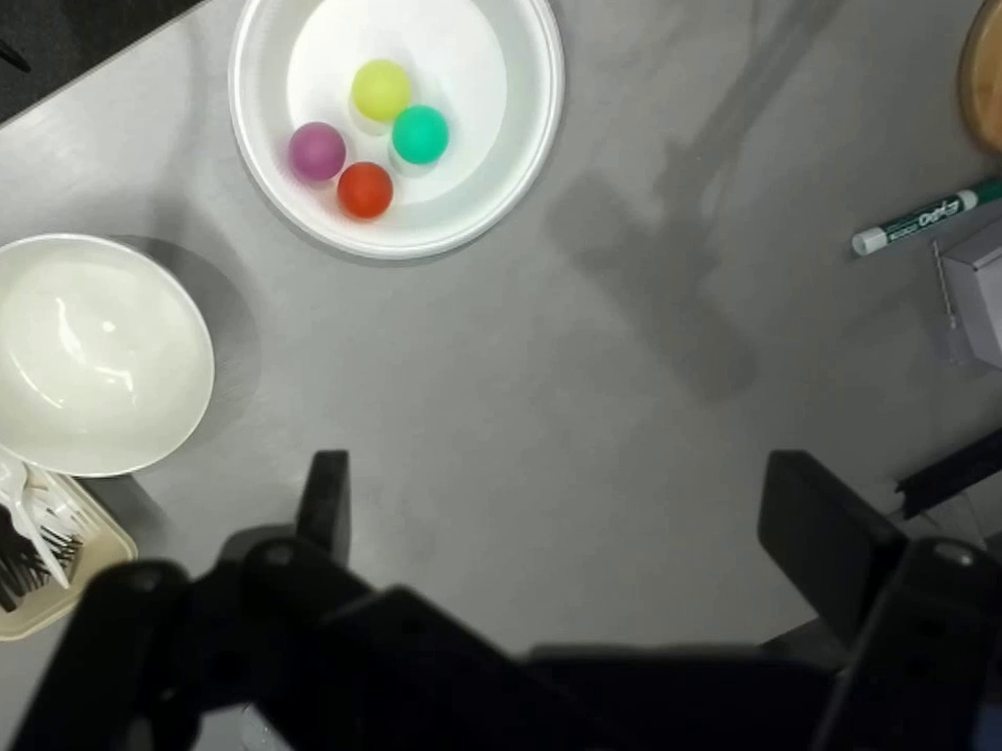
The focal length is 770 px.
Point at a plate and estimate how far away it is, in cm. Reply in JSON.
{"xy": [463, 198], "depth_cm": 56.3}
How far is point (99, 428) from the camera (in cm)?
57.1
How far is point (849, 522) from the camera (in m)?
0.13
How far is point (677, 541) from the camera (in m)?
0.72
